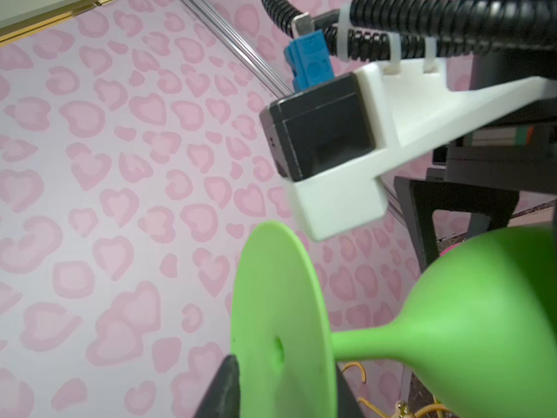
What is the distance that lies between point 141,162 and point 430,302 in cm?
56.4

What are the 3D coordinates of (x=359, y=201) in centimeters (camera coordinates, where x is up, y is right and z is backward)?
(0.2, 2.6, -10.4)

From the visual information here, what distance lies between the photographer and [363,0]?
0.102 meters

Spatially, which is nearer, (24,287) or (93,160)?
(24,287)

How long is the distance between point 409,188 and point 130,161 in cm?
52.9

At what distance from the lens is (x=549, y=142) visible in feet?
0.321

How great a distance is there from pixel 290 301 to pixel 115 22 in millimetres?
774

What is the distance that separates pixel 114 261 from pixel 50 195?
0.435ft

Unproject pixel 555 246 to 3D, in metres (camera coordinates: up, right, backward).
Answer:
(-0.010, 0.083, -0.099)

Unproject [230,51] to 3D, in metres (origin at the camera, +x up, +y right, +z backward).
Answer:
(0.377, -0.123, -0.802)

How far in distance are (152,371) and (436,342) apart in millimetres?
463

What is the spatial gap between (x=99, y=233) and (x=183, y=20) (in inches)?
20.94

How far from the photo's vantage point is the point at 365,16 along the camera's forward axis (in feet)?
0.336

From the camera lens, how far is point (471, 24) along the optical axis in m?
0.085

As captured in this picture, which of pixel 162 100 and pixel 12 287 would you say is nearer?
pixel 12 287

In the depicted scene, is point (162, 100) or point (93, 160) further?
point (162, 100)

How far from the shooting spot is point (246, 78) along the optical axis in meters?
0.799

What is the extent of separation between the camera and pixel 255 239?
110 mm

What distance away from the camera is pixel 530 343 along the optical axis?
0.362 ft

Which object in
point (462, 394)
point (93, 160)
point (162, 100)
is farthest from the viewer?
point (162, 100)

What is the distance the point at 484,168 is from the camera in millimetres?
121

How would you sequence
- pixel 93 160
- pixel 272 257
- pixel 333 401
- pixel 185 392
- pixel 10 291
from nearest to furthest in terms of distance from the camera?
1. pixel 333 401
2. pixel 272 257
3. pixel 10 291
4. pixel 185 392
5. pixel 93 160

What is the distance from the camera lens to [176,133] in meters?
0.642
